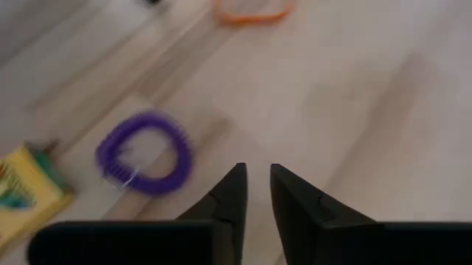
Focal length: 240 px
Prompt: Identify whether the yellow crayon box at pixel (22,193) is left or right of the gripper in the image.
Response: left

